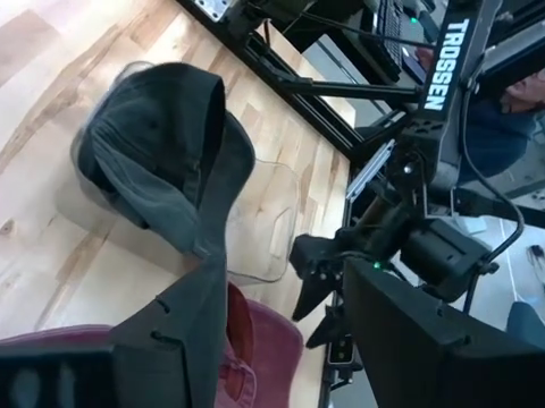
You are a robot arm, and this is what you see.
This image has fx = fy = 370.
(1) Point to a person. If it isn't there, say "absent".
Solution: <526, 96>
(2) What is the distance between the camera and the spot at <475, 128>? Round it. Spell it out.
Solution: Forty-six inches
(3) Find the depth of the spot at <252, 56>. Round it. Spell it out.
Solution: Twenty-eight inches
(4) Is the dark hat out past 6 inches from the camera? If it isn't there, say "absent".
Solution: Yes
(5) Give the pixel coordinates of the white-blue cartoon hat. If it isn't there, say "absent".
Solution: absent
